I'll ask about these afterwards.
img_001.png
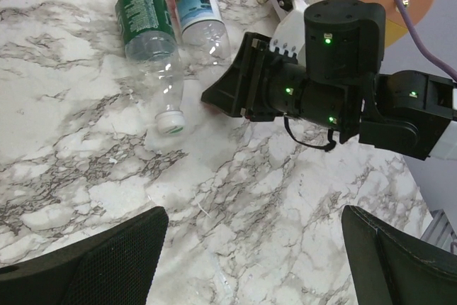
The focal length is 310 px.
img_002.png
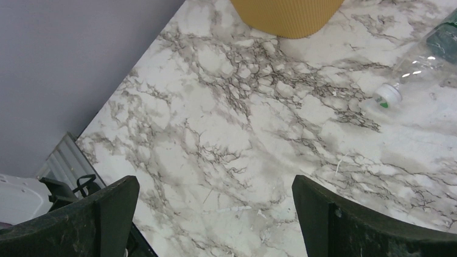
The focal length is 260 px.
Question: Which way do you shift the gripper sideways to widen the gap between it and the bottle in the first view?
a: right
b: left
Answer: a

